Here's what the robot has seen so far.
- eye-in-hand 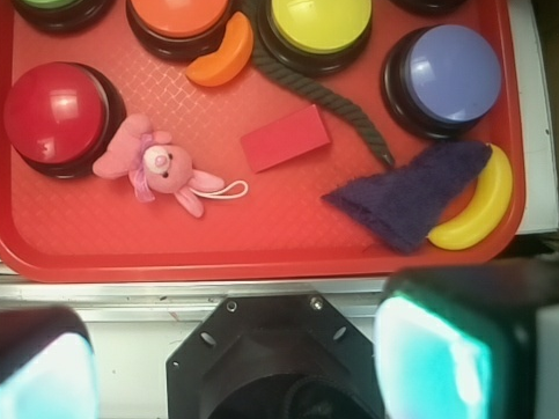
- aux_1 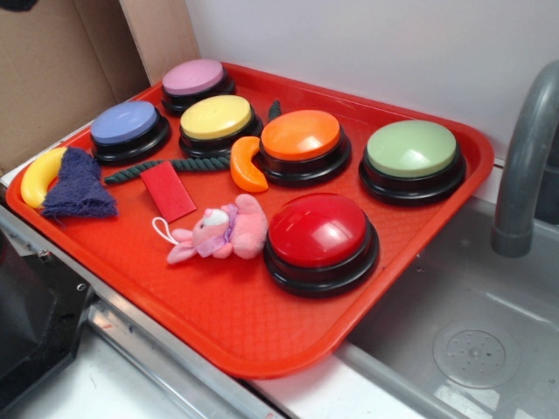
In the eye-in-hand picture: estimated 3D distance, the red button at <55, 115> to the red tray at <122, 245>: 103 mm
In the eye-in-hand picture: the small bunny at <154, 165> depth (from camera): 244 mm
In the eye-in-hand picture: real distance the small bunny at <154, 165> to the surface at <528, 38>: 327 mm
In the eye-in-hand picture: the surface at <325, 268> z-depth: 286 mm
